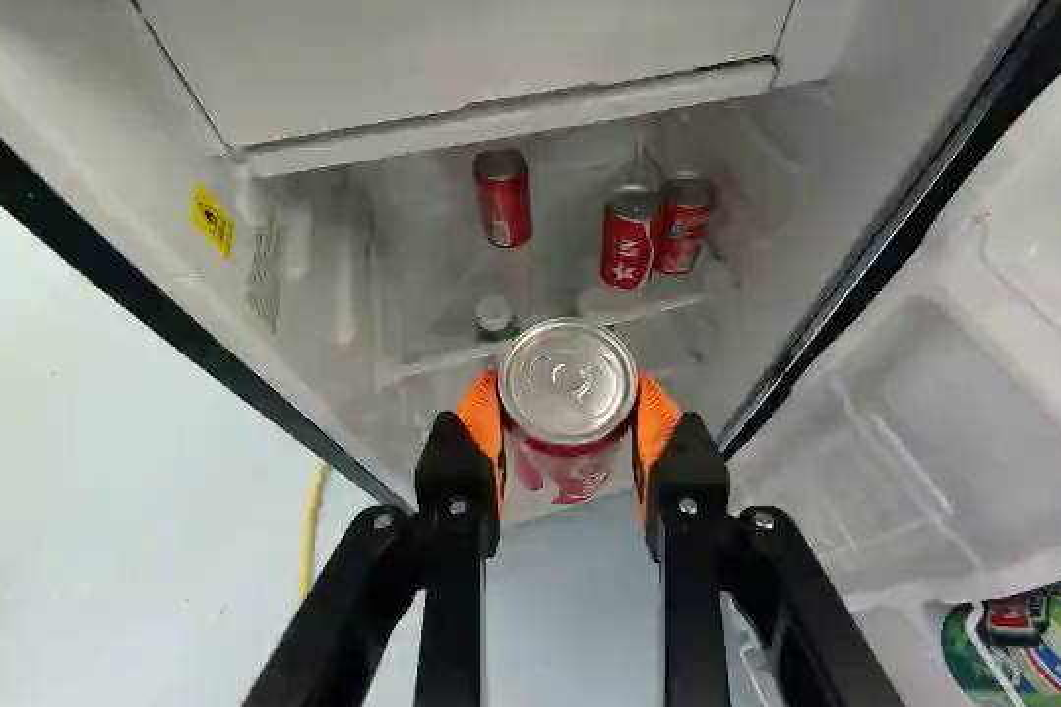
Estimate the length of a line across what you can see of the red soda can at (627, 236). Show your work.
True size ≈ 10.7 cm
Edges: (624, 288), (632, 184)
Size in the image = √((632 − 624)² + (288 − 184)²) = 104 px
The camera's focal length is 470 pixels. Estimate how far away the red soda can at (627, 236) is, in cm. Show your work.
Depth = focal length × true size ÷ size in the image = 470 × 10.7 ÷ 104 = 48.4 cm
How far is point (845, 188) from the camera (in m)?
0.348
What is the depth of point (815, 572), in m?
0.109
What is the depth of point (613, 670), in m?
0.647
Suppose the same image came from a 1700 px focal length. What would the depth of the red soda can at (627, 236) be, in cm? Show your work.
Depth = focal length × true size ÷ size in the image = 1700 × 10.7 ÷ 104 = 174.9 cm
